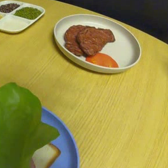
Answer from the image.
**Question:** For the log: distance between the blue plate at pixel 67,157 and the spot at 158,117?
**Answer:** 20.0 centimetres

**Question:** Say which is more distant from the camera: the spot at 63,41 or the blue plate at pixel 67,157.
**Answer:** the spot at 63,41

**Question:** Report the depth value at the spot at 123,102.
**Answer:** 34.8 centimetres

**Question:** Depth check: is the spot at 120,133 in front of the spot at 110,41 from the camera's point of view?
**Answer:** yes

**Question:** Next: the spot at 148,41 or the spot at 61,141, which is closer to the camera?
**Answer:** the spot at 61,141

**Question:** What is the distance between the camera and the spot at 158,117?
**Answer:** 34.2 centimetres

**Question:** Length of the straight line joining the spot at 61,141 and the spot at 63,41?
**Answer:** 25.6 centimetres

